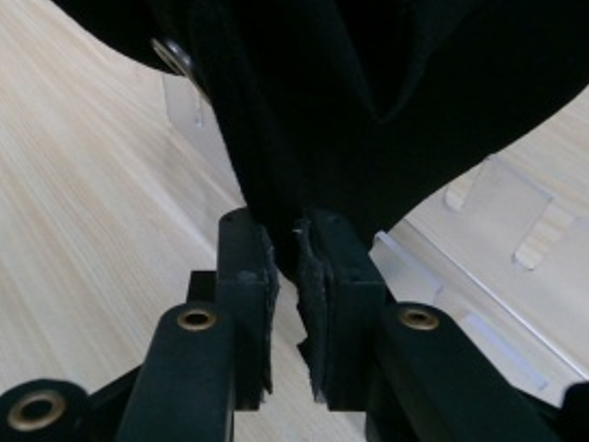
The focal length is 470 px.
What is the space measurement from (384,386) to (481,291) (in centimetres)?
17.4

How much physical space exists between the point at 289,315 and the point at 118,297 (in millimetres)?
81

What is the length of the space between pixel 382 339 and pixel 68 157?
24.3 cm

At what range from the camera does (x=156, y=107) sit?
0.291 m

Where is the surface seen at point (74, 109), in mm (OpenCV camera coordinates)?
(-139, -71, 283)

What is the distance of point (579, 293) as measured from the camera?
0.649 ft

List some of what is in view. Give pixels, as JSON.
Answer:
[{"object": "dark cap", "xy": [386, 44]}, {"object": "clear stand", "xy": [538, 250]}]

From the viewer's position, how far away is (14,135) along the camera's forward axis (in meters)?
0.266

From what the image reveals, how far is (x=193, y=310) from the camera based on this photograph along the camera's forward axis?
0.073 meters

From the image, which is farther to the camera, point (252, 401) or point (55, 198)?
point (55, 198)

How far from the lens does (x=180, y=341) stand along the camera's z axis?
0.067 m

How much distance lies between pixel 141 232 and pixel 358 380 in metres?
0.181

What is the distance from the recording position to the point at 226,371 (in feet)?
0.204

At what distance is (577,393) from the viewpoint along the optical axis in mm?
65

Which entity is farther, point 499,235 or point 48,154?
point 48,154

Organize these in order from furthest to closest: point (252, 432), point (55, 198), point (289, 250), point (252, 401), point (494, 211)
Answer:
point (55, 198) → point (494, 211) → point (252, 432) → point (289, 250) → point (252, 401)

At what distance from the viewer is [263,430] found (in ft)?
0.627

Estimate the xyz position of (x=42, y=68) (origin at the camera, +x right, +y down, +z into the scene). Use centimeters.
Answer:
(-17.3, -10.5, 30.2)
